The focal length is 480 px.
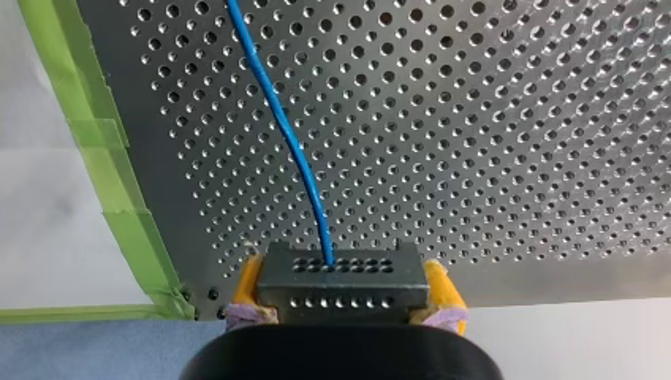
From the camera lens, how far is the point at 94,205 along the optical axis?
41.1 cm

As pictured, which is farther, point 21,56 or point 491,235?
point 491,235

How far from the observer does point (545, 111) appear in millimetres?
342

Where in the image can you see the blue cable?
[293,149]

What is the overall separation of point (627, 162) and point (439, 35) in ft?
0.593

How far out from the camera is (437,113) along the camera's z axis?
345 mm

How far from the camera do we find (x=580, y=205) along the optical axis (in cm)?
39.0

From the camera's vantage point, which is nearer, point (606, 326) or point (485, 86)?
point (485, 86)

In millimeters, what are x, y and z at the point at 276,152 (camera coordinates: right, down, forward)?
(-48, -39, 371)

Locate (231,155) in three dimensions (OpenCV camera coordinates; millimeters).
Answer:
(-83, -37, 374)

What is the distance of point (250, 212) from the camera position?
409mm

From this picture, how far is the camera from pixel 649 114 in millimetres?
343

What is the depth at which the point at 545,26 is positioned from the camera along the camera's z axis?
30.6 centimetres

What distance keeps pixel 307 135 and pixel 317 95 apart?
0.032m

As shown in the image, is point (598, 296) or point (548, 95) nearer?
point (548, 95)

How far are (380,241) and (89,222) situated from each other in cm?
25.9

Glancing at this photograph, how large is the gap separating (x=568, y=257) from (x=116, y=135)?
39.3 centimetres

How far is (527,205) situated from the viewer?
0.397 meters
